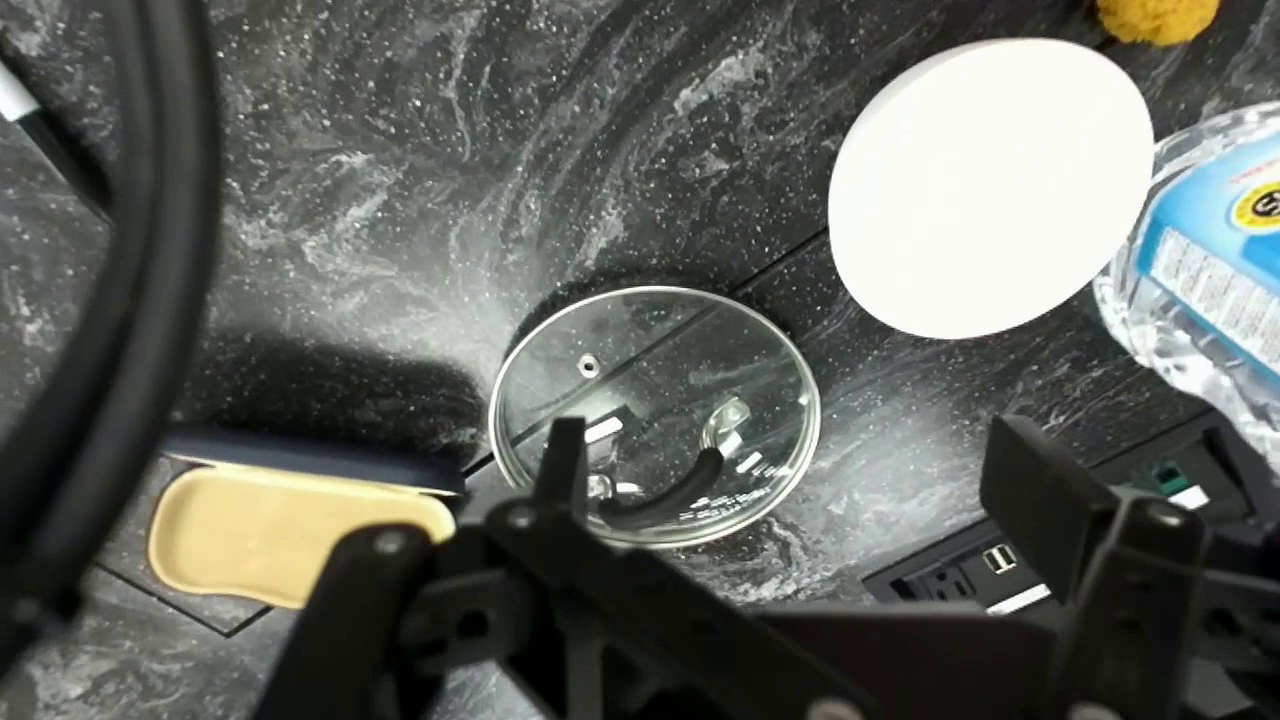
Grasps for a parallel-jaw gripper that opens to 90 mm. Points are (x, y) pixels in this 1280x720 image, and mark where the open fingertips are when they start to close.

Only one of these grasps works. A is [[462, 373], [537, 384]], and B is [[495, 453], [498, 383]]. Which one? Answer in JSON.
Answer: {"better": "A", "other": "too_narrow"}

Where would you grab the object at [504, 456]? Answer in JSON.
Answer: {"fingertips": [[475, 372], [529, 386]]}

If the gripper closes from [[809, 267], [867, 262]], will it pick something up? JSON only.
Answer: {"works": false, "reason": "misses"}

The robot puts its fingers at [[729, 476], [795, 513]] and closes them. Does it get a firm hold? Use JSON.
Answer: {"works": true}

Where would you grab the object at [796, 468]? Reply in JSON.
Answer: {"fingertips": [[785, 421], [834, 421]]}

